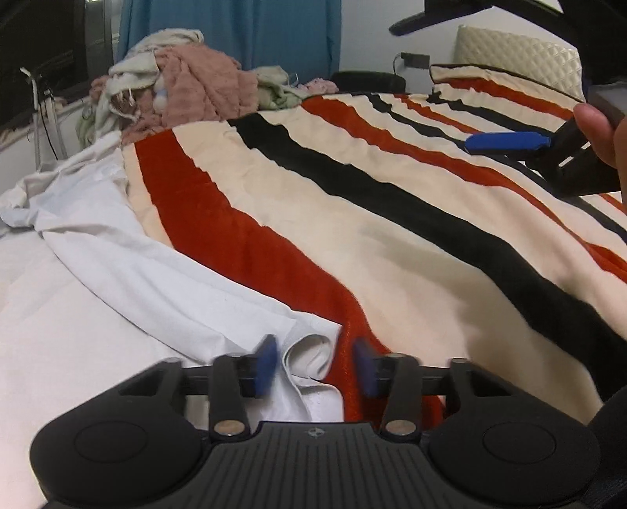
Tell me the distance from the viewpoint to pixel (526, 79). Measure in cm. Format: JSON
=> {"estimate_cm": 72.4}
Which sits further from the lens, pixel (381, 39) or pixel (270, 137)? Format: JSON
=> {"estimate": "pixel (381, 39)"}
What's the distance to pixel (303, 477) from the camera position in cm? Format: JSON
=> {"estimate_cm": 4.8}
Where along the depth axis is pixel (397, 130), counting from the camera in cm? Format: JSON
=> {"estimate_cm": 52.2}
